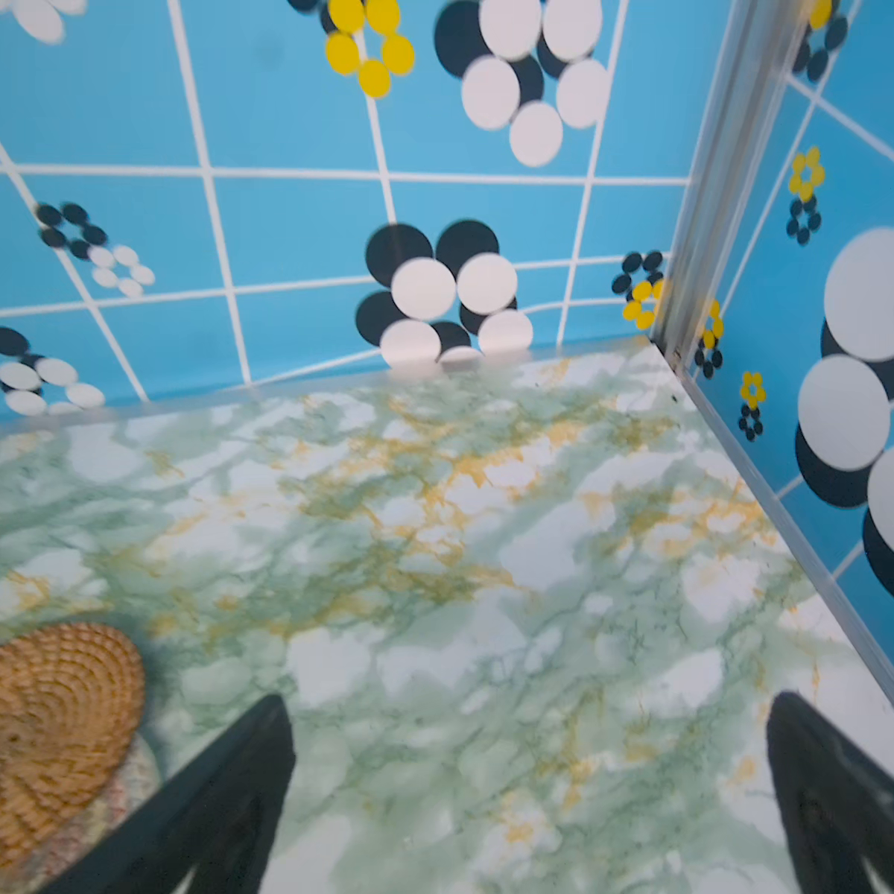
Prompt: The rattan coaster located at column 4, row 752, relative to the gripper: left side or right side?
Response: left

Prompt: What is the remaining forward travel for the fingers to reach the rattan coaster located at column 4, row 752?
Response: 86 mm

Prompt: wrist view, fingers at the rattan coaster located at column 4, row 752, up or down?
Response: down

